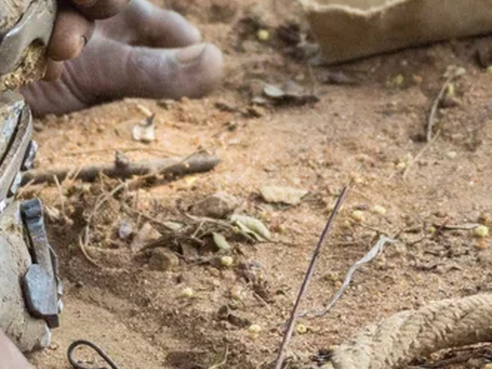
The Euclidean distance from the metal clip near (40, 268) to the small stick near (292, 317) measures 5.1 in.
